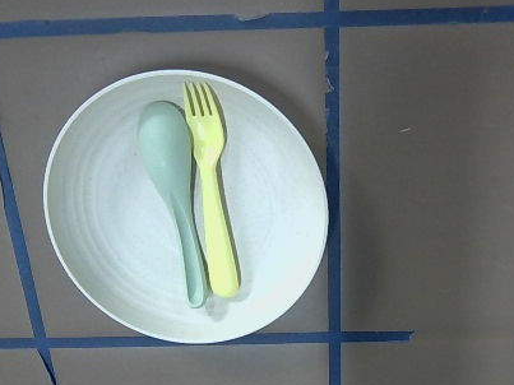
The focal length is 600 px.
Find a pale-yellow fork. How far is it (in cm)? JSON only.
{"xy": [212, 191], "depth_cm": 42.6}
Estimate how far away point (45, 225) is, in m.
0.450
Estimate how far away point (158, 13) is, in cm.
39.3
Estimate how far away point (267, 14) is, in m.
0.392
